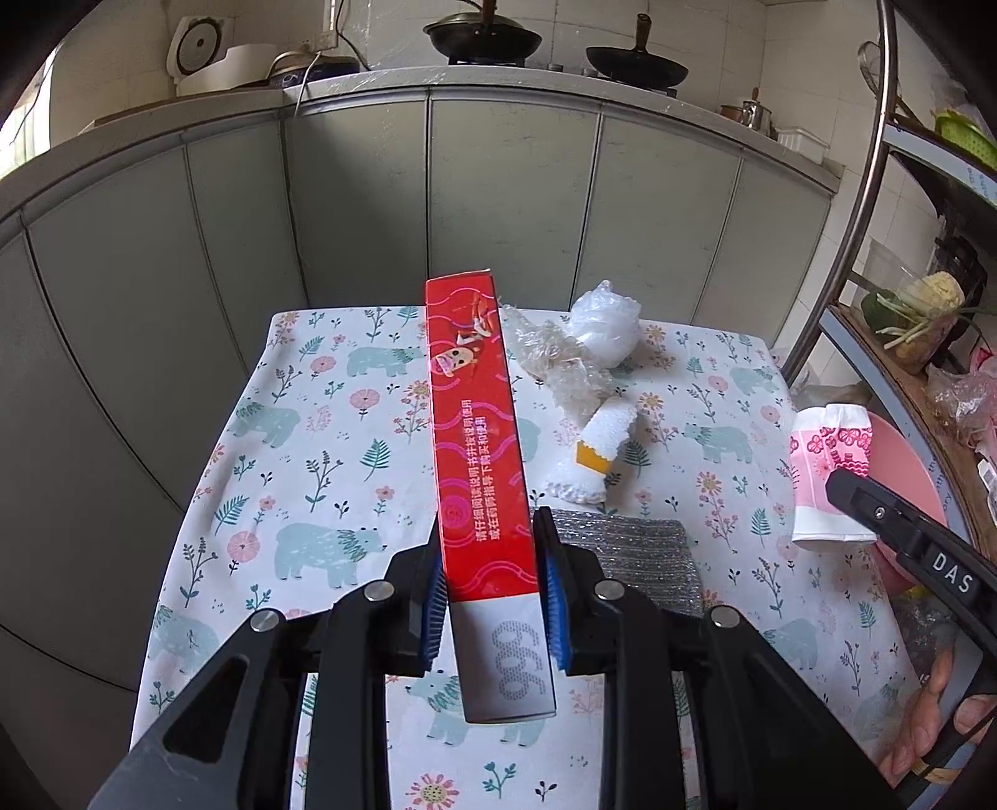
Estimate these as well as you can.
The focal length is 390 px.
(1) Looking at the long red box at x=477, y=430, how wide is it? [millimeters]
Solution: about 23 mm
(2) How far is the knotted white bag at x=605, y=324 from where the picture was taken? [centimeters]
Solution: about 28.0 cm
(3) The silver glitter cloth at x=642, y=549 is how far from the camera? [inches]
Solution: about 7.9 in
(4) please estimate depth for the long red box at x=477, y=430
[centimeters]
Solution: about 10.4 cm
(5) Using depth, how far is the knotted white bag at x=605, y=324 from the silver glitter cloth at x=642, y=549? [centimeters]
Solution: about 16.8 cm
